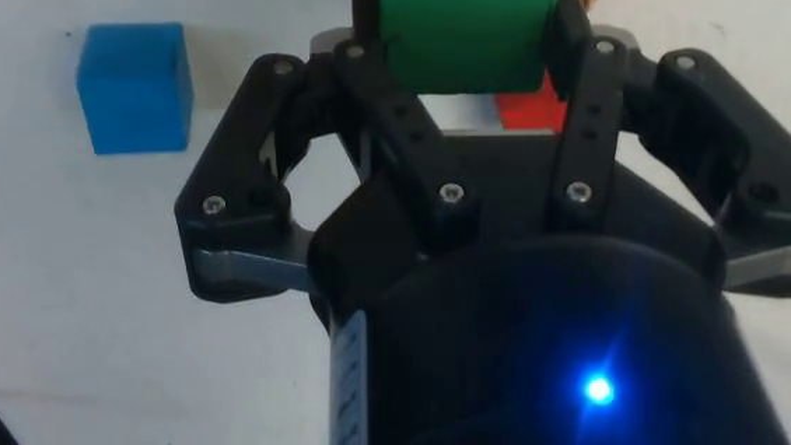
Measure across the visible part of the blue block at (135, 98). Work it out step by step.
Actual size ~ 6.8 cm
Endpoints: (131, 24), (138, 151)
Apparent size = sqrt((138 - 131)**2 + (151 - 24)**2) = 127 px
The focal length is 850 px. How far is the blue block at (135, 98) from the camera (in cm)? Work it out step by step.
Depth = focal length * actual size / apparent size = 850 * 6.8 / 127 = 45.5 cm
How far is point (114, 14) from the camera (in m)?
0.458
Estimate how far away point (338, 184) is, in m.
0.542
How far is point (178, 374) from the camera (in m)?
0.660
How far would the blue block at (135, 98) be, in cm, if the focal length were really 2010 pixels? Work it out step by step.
Depth = focal length * actual size / apparent size = 2010 * 6.8 / 127 = 107.6 cm
